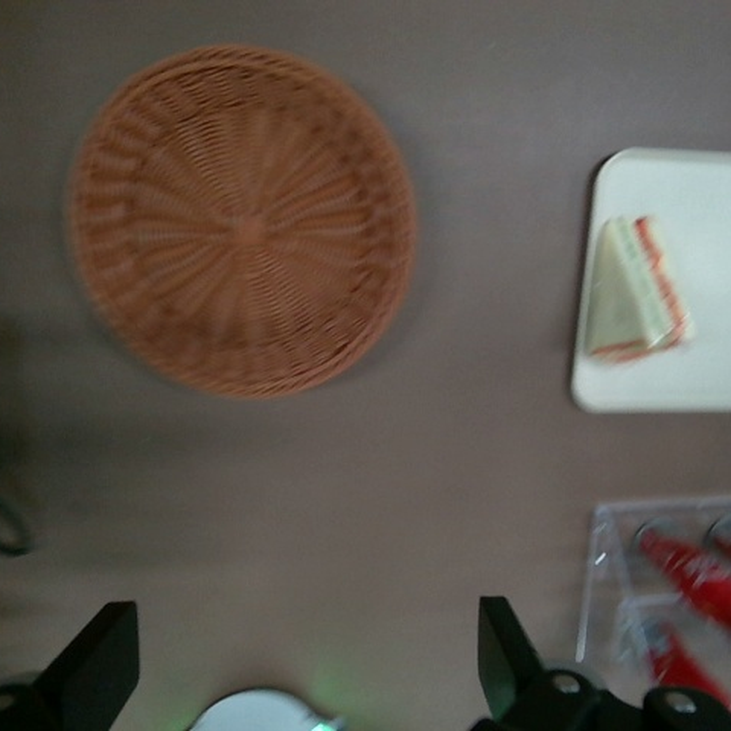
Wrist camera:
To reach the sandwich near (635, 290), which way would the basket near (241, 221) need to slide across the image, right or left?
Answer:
right
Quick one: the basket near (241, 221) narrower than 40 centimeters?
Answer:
Yes.
